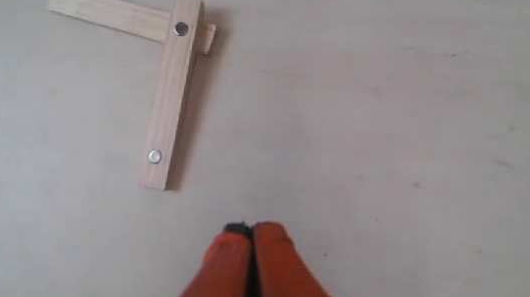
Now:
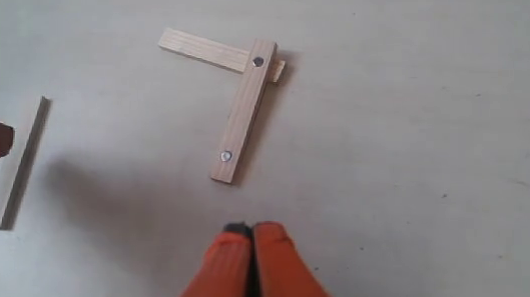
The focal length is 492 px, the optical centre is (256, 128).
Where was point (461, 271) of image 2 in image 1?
[438, 272]
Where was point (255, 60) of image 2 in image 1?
[178, 26]
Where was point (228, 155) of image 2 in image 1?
[158, 155]
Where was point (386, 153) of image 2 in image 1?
[347, 137]
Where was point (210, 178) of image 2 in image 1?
[140, 185]
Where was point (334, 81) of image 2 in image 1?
[278, 47]
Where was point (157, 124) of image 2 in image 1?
[63, 116]
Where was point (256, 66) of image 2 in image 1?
[180, 35]
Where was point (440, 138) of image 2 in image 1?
[408, 115]
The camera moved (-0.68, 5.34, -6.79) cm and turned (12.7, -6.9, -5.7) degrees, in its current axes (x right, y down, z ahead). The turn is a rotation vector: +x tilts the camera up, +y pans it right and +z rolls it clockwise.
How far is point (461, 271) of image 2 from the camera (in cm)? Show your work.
Match in image 1: (438, 272)
Lens distortion: small
Corrected for the turn = (438, 272) rotated by (-12.7, 6.9, 5.7) degrees = (509, 438)
Parallax in y = 438 - 271 = 167 px
Pixels from centre = 438 - 128 = 310 px
Depth = (focal length · move down - pixels from centre · move ahead) / parallax = (492 · 5.34 - 310 · (-6.79)) / 167 = (2627.28 - (-2104.9)) / 167 = 4732.18 / 167 = 28.3 cm
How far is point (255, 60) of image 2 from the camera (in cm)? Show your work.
Match in image 1: (178, 26)
Lens distortion: small
Corrected for the turn = (178, 26) rotated by (-12.7, 6.9, 5.7) degrees = (244, 133)
Parallax in y = 133 - 60 = 73 px
Pixels from centre = 133 - 128 = 5 px
Depth = (focal length · move down - pixels from centre · move ahead) / parallax = (492 · 5.34 - 5 · (-6.79)) / 73 = (2627.28 - (-33.95)) / 73 = 2661.23 / 73 = 36.5 cm
